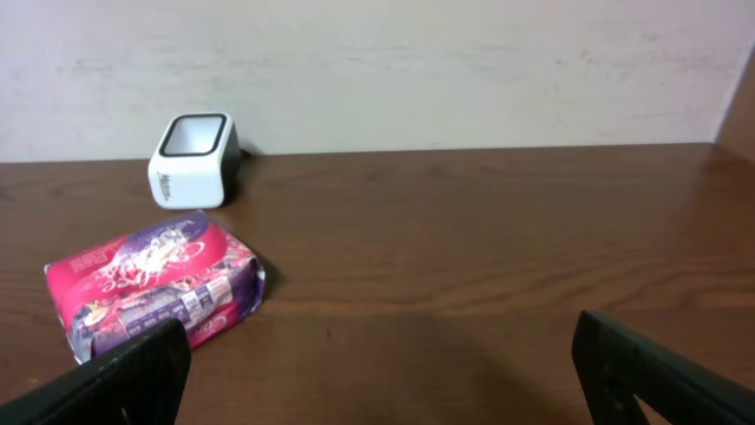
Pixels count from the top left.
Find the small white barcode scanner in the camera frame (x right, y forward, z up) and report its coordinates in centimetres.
-20.8, 44.4, 5.9
